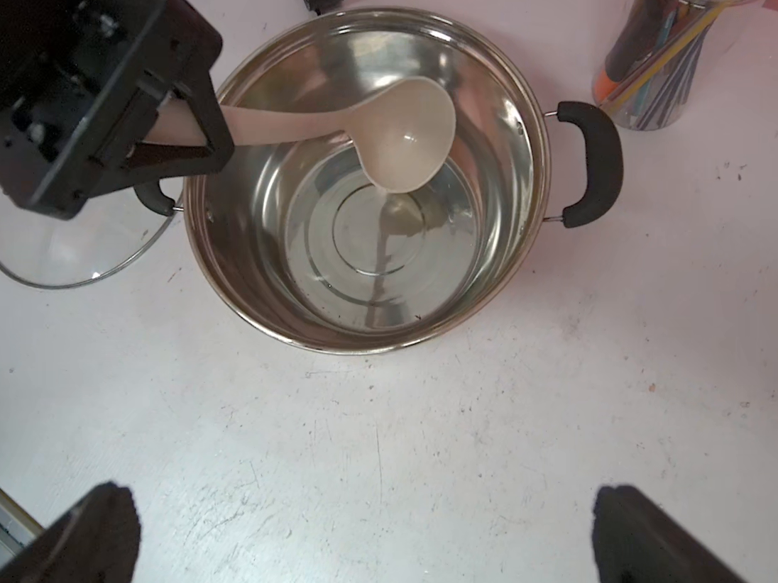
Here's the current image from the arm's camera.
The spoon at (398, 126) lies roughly thirty-four centimetres from the fingertips.
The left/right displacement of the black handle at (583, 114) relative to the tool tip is fourteen centimetres right.
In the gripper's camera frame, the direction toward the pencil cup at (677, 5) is up.
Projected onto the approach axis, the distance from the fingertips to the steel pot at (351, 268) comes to thirty-three centimetres.
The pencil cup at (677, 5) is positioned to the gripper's right.
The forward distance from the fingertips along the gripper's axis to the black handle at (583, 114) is twenty-six centimetres.
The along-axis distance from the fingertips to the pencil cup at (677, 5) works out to thirty-one centimetres.
